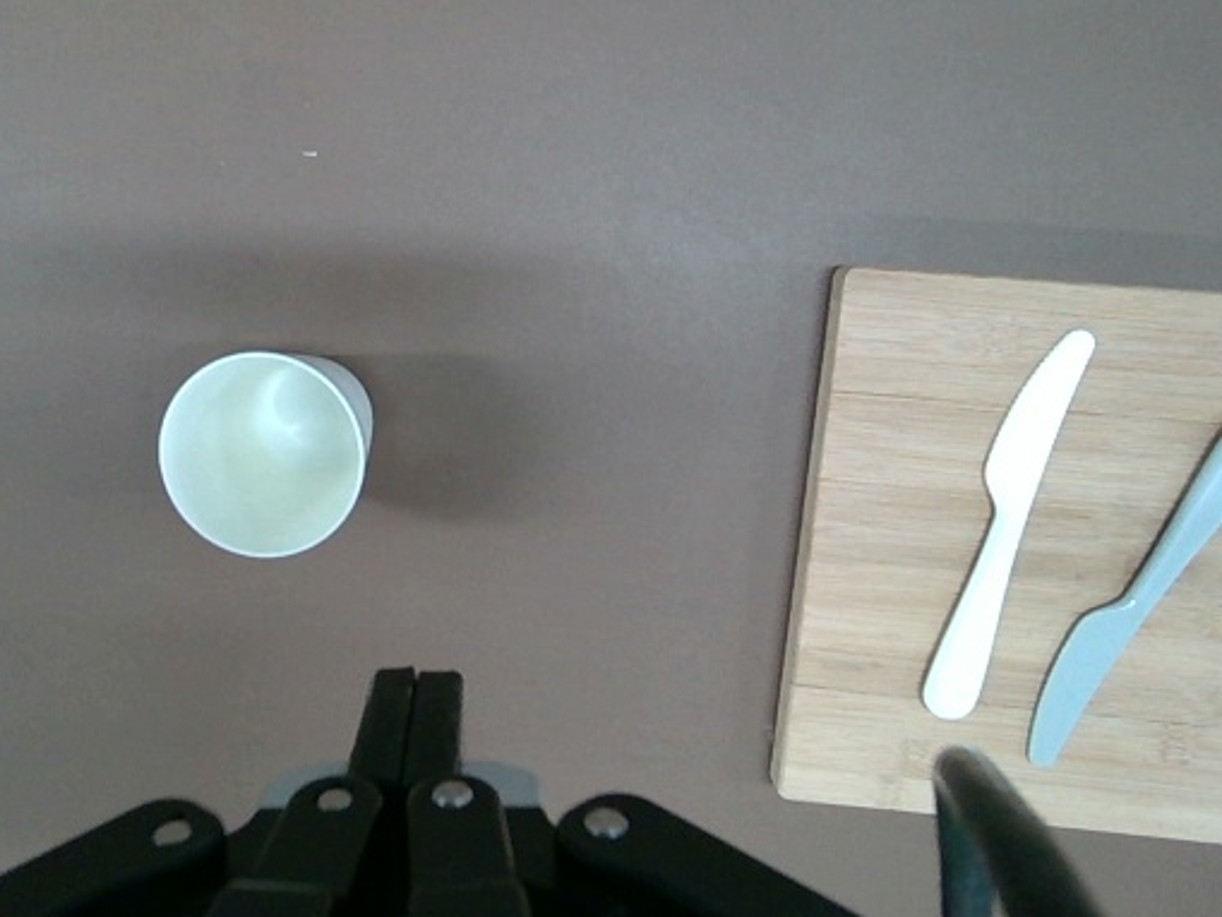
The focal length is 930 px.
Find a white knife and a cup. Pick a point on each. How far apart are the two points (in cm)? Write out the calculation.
White knife: at (1028, 435), depth ≈ 38.0 cm
Cup: at (265, 430), depth ≈ 40.6 cm
Difference across the image ≈ 32.0 cm
Depth difference = 40.6 - 38.0 = 2.6 cm
Straight-line distance = sqrt(difference across the image^2 + depth difference^2) = sqrt(32.0^2 + 2.6^2) = 32.1 cm
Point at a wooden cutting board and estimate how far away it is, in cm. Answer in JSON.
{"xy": [932, 354], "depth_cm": 38.0}
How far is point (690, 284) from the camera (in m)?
0.396
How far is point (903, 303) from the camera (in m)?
0.378
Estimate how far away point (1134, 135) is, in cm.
37.7
